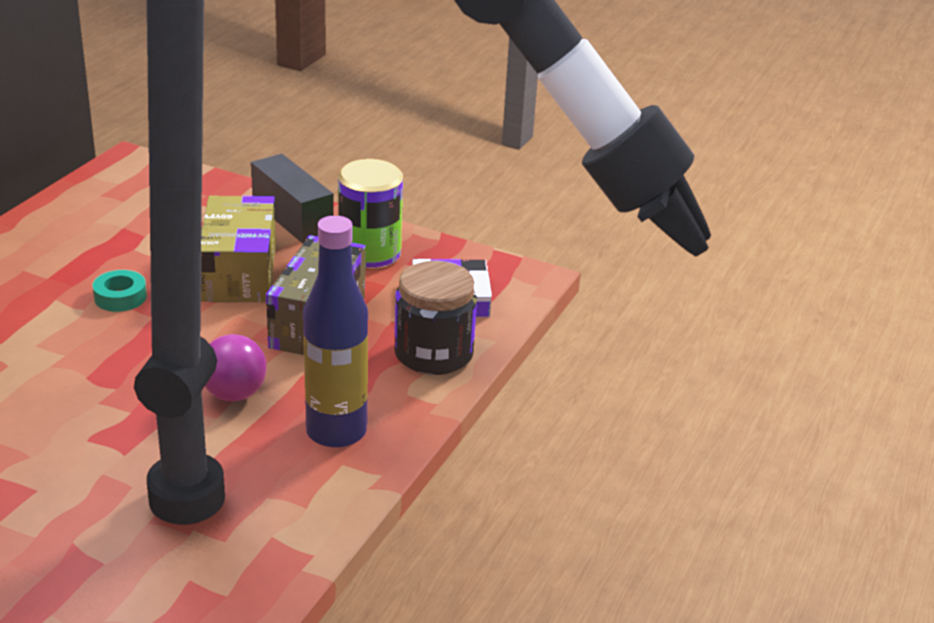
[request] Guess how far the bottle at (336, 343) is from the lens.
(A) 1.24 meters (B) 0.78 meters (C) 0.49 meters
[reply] (A) 1.24 meters
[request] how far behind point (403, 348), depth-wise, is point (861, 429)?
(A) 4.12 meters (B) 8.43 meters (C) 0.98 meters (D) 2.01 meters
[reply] (C) 0.98 meters
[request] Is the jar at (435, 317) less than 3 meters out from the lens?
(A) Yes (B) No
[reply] (A) Yes
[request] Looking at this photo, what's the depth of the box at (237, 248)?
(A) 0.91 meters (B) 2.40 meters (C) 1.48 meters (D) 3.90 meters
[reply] (C) 1.48 meters
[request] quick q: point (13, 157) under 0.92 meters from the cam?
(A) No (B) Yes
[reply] (A) No
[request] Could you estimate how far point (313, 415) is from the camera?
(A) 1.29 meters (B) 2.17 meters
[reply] (A) 1.29 meters
